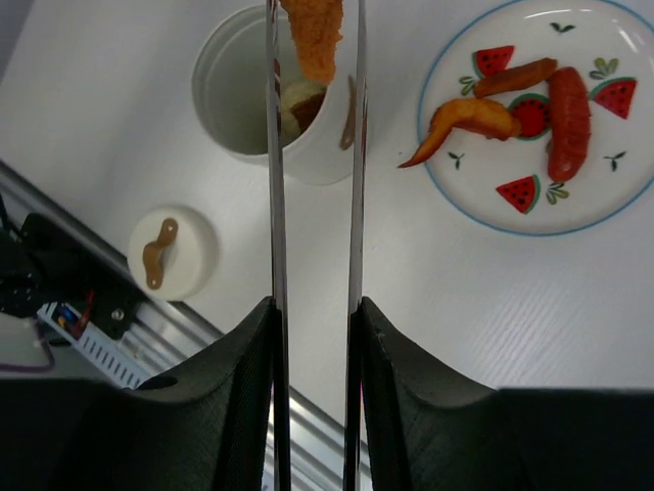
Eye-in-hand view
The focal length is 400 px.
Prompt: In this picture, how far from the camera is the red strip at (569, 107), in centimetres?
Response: 32.0 centimetres.

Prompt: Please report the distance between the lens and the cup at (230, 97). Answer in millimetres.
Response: 319 millimetres.

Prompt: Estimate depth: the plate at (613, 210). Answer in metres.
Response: 0.335 metres.

